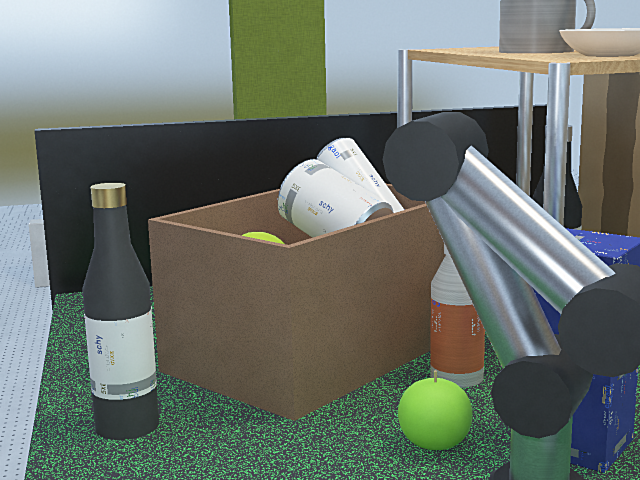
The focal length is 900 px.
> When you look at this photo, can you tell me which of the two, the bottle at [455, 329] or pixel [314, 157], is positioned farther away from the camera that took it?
It would be pixel [314, 157].
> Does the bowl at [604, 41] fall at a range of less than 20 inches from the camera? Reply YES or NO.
NO.
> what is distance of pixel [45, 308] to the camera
Maybe 130.3 inches.
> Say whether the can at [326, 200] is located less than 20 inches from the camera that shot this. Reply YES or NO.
NO.
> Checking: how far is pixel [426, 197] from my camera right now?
I'd say 24.8 inches.
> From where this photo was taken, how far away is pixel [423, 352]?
Somewhere near 40.0 inches.
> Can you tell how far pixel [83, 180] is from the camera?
Approximately 50.7 inches.
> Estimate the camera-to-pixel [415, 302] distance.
38.9 inches or so.
